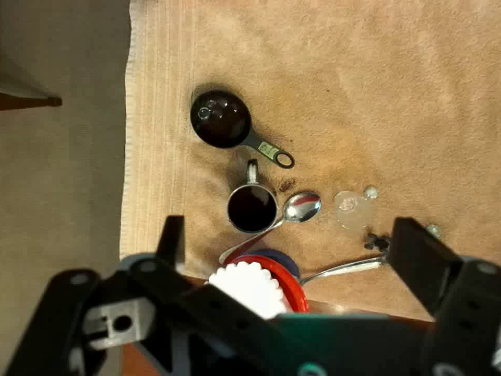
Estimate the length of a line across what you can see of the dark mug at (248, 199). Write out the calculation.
Real span ≈ 6.6 cm
Endpoints: (227, 210), (268, 189)
Span in the image = √((268 - 227)² + (210 - 189)²) = 46 px
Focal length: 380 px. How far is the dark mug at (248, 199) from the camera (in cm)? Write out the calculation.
Depth = focal length × real span / span in the image = 380 × 6.6 / 46 = 54.5 cm
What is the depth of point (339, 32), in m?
0.540
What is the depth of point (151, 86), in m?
0.598
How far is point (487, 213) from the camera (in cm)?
56.5
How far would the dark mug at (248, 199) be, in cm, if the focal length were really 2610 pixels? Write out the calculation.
Depth = focal length × real span / span in the image = 2610 × 6.6 / 46 = 374.5 cm
